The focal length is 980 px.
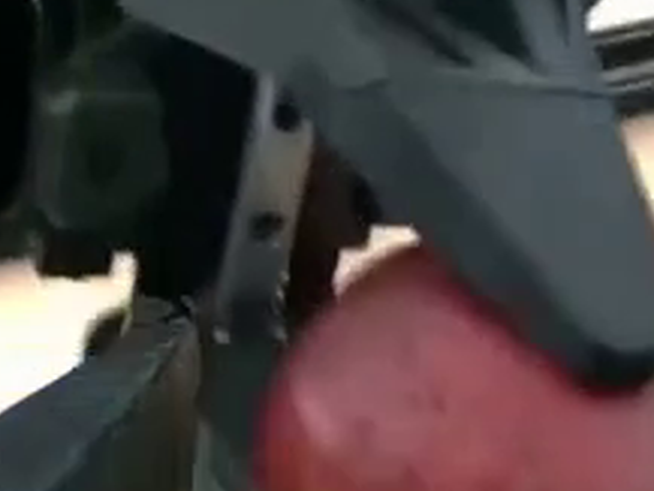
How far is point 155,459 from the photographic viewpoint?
9.1 cm

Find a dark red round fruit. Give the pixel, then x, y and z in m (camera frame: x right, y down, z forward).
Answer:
(495, 489), at (0.014, 0.019, 0.080)

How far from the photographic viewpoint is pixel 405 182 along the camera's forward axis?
3.71 inches

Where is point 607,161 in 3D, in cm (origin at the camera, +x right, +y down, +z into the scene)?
(2.9, -0.9, 9.8)

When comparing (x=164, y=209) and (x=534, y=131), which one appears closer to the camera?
(x=534, y=131)

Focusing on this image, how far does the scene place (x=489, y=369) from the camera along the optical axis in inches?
3.30

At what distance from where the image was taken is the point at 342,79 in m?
0.100

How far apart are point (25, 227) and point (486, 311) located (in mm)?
91

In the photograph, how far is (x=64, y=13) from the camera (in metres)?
0.145

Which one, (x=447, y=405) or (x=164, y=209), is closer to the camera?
(x=447, y=405)

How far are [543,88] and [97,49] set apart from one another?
0.231ft

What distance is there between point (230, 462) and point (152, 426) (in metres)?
0.056

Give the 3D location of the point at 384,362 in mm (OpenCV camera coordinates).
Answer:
(5, 10, 86)

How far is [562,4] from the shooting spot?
0.390 feet

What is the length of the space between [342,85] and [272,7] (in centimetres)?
1.5

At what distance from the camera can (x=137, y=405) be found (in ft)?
0.278

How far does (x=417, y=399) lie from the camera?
0.273ft
